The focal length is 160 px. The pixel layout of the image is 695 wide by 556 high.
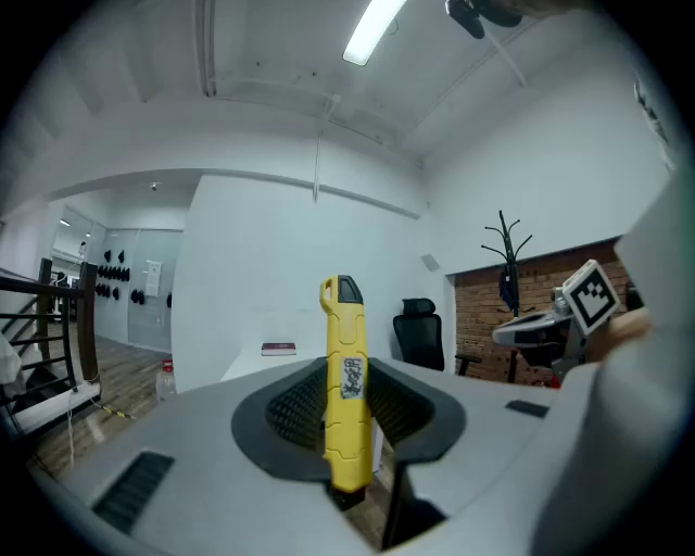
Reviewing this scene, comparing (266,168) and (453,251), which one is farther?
(453,251)

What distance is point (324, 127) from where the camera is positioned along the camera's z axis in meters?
1.519

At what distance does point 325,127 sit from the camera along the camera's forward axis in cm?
152.4

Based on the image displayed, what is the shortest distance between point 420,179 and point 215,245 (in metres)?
2.537

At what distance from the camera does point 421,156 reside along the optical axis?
203.2 cm

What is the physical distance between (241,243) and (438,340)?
188.5cm

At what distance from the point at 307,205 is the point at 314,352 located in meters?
1.215

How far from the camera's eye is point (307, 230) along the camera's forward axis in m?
1.341

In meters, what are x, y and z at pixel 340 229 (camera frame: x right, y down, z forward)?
(-0.064, -0.442, 1.461)

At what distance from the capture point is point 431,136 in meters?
1.697

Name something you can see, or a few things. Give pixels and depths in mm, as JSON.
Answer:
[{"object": "utility knife", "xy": [345, 390], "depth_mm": 100}]

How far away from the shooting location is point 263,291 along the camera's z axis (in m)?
1.138

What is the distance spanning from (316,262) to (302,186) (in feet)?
2.438

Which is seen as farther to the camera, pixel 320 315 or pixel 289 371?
pixel 320 315

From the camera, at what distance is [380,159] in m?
1.761

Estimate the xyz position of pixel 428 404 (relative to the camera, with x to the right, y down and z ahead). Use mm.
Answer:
(34, 53, 55)

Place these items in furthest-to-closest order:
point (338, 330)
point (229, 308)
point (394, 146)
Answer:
point (394, 146), point (229, 308), point (338, 330)

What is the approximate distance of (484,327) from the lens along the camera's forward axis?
133.9 centimetres
